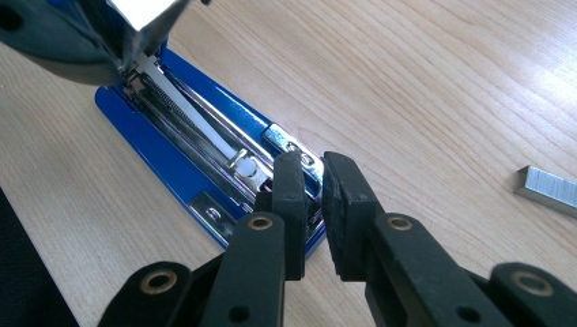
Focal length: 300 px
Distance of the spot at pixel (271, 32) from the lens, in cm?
18.0 centimetres

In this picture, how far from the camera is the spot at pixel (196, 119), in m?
0.126 metres

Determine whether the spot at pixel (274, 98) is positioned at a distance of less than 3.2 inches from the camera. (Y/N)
N

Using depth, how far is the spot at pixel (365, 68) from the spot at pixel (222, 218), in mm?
114 millimetres

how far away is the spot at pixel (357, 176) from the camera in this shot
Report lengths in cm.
7.4 centimetres

